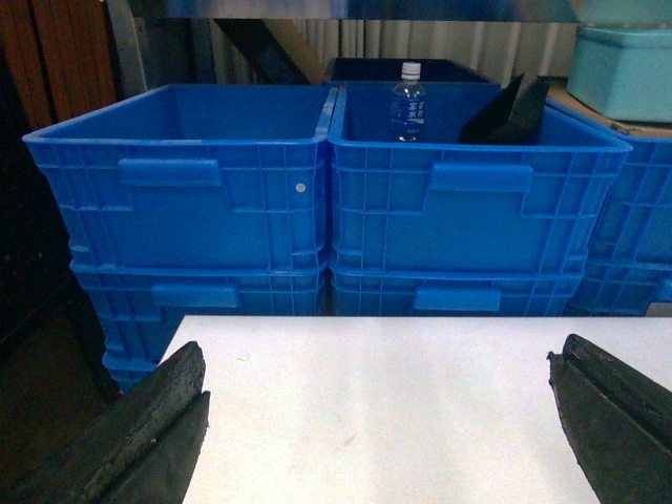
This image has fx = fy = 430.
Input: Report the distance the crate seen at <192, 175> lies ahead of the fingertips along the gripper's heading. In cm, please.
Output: 33.6 cm.
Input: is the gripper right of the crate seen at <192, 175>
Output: Yes.
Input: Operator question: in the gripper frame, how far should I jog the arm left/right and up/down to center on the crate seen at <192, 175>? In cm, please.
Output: 15.9 cm left, 7.3 cm down.
